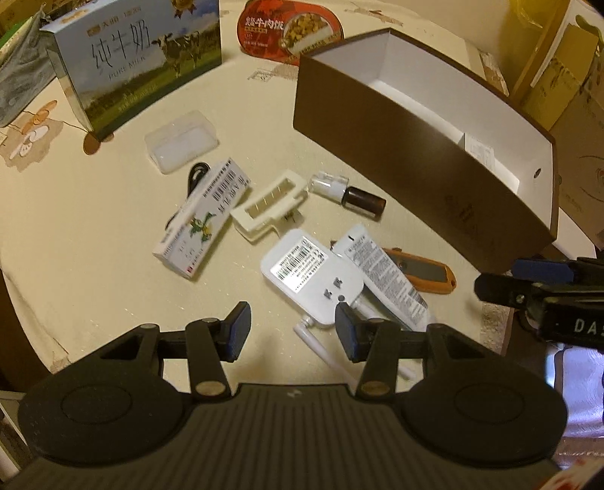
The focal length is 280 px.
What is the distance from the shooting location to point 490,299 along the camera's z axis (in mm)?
139

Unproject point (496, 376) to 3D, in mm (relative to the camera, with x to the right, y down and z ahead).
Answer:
(54, 37, 53)

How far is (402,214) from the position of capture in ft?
1.063

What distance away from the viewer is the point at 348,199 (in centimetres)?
30.6

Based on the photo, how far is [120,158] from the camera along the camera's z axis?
330 millimetres

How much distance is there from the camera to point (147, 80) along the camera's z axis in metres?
0.345

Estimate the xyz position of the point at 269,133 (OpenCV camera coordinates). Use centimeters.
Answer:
(-3.2, -14.5, 36.6)

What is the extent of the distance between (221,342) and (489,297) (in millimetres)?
154

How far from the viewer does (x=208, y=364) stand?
7.1 centimetres

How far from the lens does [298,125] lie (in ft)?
1.194

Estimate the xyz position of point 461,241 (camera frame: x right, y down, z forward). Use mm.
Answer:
(201, 2, 292)

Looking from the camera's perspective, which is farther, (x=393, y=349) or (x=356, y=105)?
(x=356, y=105)

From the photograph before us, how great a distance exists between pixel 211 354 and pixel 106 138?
1.383 feet

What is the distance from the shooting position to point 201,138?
1.086 feet

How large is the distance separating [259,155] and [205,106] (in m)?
0.141

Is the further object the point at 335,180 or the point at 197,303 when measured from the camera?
the point at 335,180

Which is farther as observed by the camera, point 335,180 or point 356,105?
point 335,180

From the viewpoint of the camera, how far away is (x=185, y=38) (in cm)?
34.3

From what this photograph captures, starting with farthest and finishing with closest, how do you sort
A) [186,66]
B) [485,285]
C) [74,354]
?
[186,66] → [74,354] → [485,285]

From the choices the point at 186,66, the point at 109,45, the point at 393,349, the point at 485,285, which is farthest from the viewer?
the point at 186,66

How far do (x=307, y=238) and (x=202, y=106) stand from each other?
286 mm

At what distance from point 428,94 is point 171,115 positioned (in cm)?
43.6

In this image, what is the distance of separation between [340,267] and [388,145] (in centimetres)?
14.6
